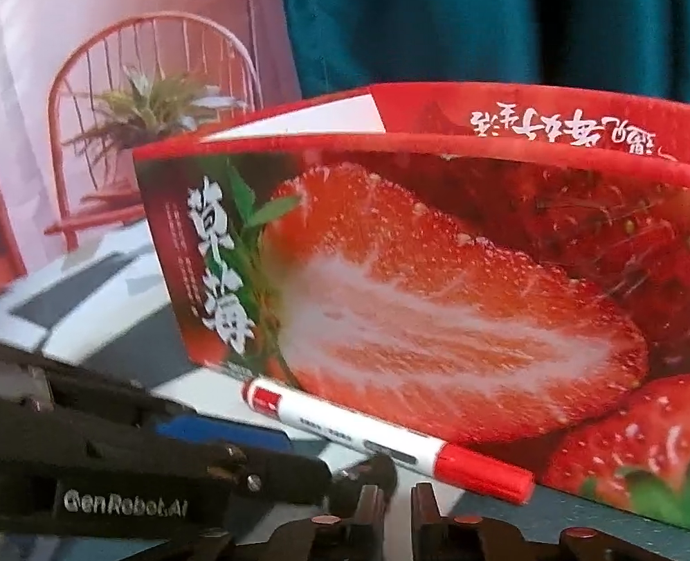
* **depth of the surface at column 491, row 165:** 5.6 in
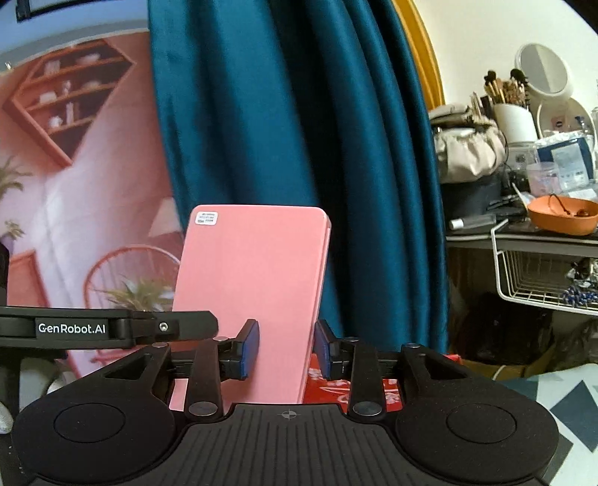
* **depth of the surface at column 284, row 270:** 6.1 in
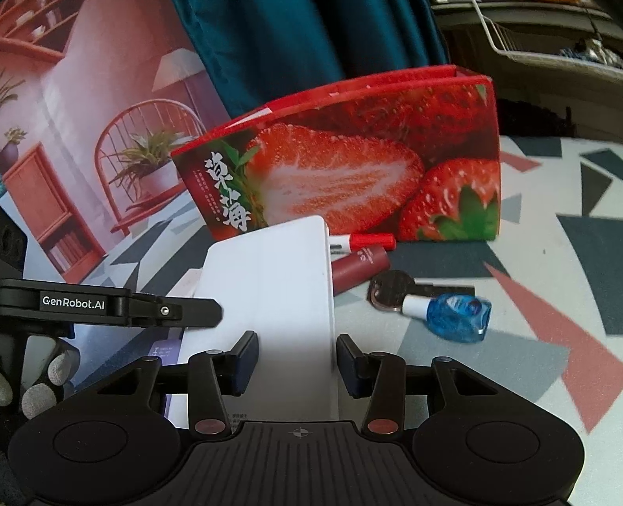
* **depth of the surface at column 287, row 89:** 19.1 in
